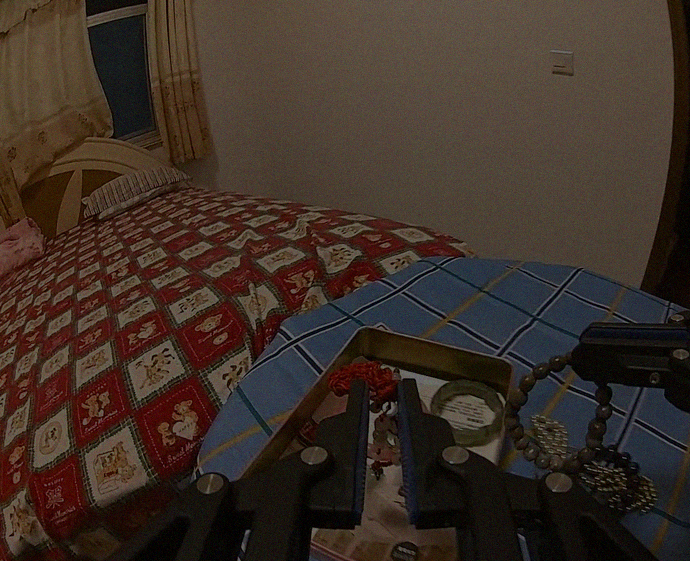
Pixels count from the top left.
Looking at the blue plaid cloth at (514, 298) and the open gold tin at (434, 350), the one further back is the blue plaid cloth.
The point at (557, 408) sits 0.247 m from the camera.
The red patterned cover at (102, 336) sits 0.445 m from the camera.
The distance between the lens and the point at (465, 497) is 0.059 m.
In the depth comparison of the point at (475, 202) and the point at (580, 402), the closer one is the point at (580, 402).
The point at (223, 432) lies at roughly 0.269 m from the camera.
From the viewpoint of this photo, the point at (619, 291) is 0.358 m away.
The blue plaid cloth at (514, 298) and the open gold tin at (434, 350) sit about 0.172 m from each other.
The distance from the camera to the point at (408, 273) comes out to 0.460 m.
